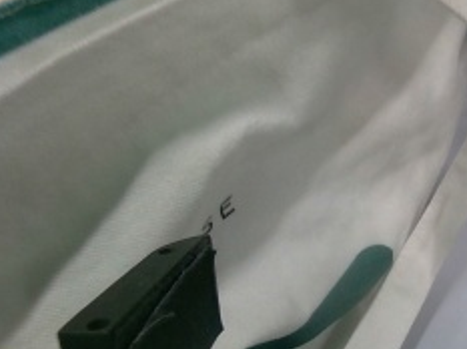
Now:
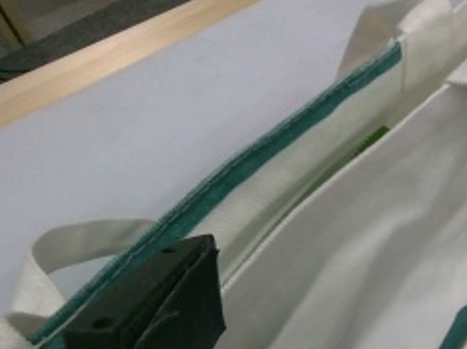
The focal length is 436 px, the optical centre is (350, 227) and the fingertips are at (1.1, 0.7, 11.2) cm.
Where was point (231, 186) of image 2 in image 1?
out of view
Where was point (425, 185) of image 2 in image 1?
[293, 83]
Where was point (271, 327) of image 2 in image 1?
[65, 237]
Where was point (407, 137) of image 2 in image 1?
[258, 9]
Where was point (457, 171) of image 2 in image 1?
[340, 78]
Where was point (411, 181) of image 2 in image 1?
[272, 75]
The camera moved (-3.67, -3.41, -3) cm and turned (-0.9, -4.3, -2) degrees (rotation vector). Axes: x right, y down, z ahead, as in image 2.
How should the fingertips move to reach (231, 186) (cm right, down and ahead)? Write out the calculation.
In image 1: out of view, so can't triangulate
Depth ≈ 13.9 cm
Right of the camera = (x − centre x) × depth / focal length = (231 − 350) × 13.9 / 436 = -3.8 cm
Down from the camera = (y − centre y) × depth / focal length = (186 − 227) × 13.9 / 436 = -1.3 cm
Offset = (right, down, depth) − fingertips = (-3.8, -1.3, 13.9) − (1.1, 0.7, 11.2) = (-4.9, -2.0, 2.7) cm
Is that point where the fingertips would close? no
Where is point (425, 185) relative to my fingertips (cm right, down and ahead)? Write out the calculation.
In image 1: (293, 83)
Lens distortion: small
With the camera's turn undone = (293, 83) rotated by (0.9, 4.3, 2) degrees = (331, 75)
Disparity in y = 75 − 185 = -110 px
Pixels from centre = 75 − 227 = -152 px
Depth = (focal length × move down − pixels from centre × move ahead) / disparity = (436 × (-3.41) − (-152) × (-3)) / (-110) = (-1486.76 − 456) / (-110) = -1942.76 / (-110) = 17.7 cm
Right of the camera = (x − centre x) × depth / focal length = (425 − 350) × 17.7 / 436 = 3.0 cm
Down from the camera = (y − centre y) × depth / focal length = (185 − 227) × 17.7 / 436 = -1.7 cm
Offset = (right, down, depth) − fingertips = (3.0, -1.7, 17.7) − (1.1, 0.7, 11.2) = (1.9, -2.4, 6.5) cm
Is that point where the fingertips would close? no
